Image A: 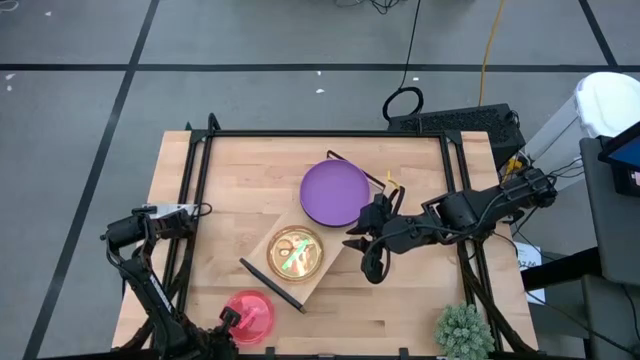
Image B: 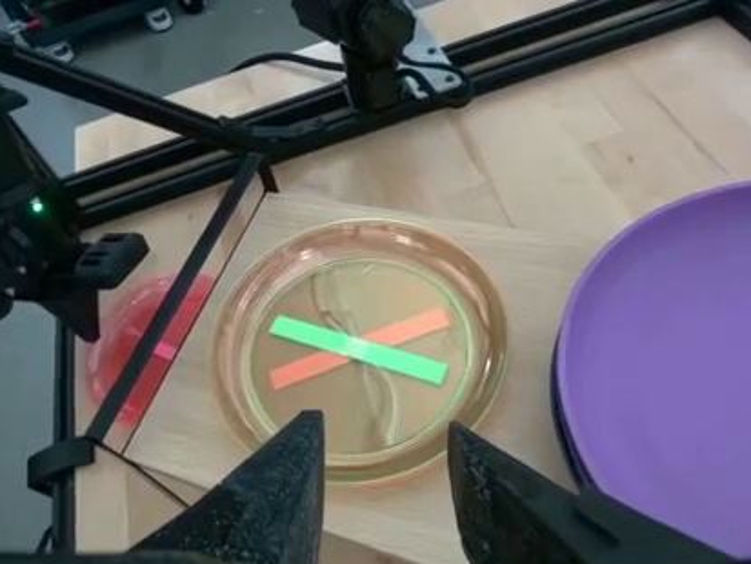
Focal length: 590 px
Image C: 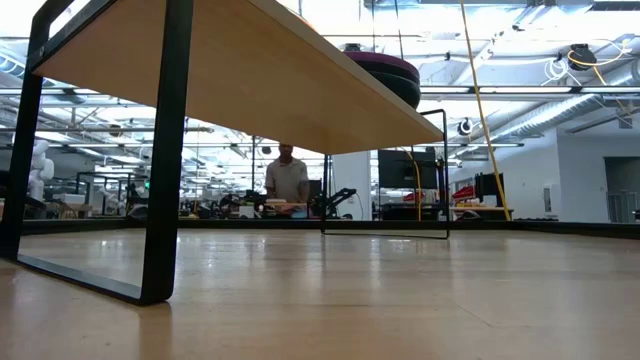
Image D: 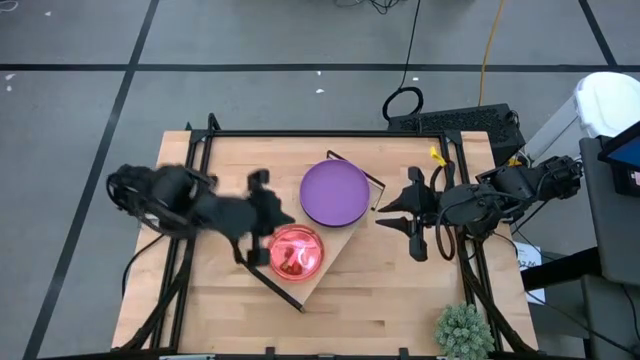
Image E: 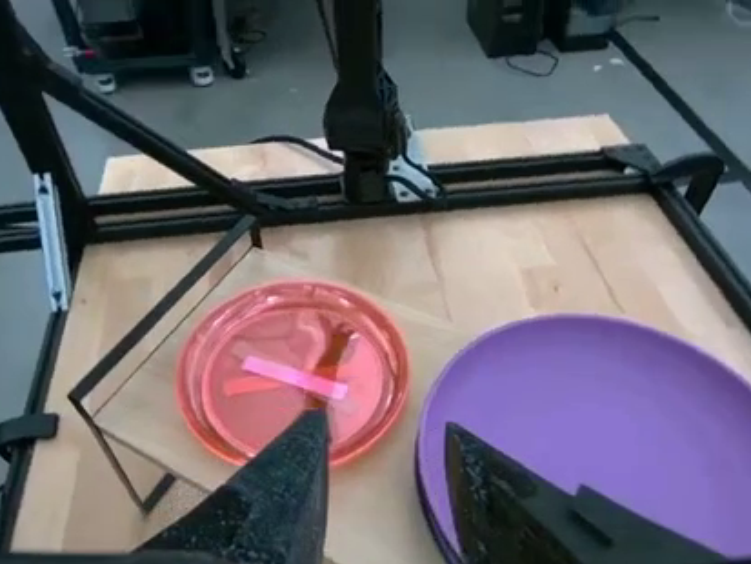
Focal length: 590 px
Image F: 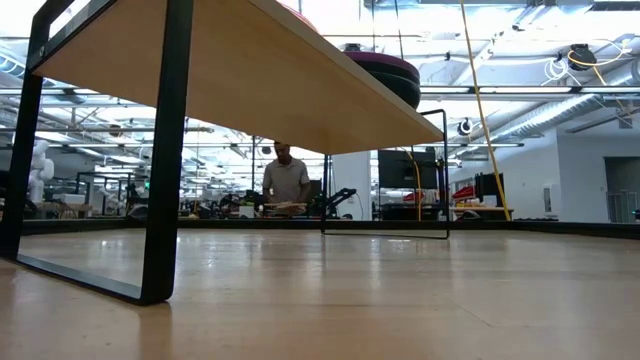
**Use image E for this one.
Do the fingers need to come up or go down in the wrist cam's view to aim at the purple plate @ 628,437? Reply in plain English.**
Move down in the image.

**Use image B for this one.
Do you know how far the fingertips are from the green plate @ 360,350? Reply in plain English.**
Approximately 201 millimetres.

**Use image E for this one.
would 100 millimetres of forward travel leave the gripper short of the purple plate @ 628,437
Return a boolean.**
True

